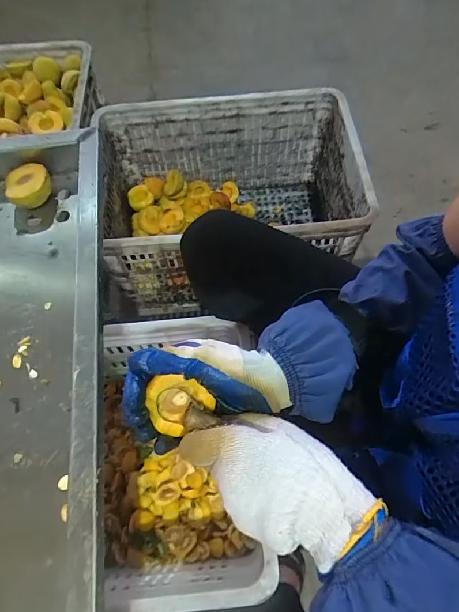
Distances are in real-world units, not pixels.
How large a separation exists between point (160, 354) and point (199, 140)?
69.1 cm

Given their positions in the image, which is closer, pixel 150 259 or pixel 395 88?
pixel 150 259

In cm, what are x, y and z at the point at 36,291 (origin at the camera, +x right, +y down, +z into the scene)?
(-24.2, -1.8, 48.3)

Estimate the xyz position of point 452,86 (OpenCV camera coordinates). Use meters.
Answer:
(0.666, -0.654, 1.149)

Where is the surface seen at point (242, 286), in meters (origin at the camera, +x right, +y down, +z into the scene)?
(0.020, -0.030, 0.599)

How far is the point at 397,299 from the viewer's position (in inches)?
13.80

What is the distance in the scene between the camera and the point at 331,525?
0.258m

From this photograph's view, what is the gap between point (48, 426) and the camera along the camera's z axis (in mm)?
411

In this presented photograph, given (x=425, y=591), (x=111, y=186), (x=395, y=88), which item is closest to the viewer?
(x=425, y=591)

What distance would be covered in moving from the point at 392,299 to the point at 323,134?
66.8 centimetres

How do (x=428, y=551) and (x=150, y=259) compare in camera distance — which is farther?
(x=150, y=259)

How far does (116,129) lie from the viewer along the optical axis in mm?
814

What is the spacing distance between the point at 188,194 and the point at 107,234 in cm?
26.5

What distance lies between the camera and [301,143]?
906mm

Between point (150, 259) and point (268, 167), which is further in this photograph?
point (268, 167)

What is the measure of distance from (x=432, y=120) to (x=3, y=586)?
52.82 inches

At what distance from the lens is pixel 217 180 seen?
3.293ft

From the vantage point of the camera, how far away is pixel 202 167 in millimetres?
960

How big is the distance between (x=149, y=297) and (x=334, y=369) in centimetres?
61.1

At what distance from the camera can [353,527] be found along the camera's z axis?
25.1cm

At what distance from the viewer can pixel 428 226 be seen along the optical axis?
0.371 m

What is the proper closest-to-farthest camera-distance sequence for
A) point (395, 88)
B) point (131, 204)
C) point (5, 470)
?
point (5, 470)
point (131, 204)
point (395, 88)

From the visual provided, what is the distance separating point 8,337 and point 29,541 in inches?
8.55
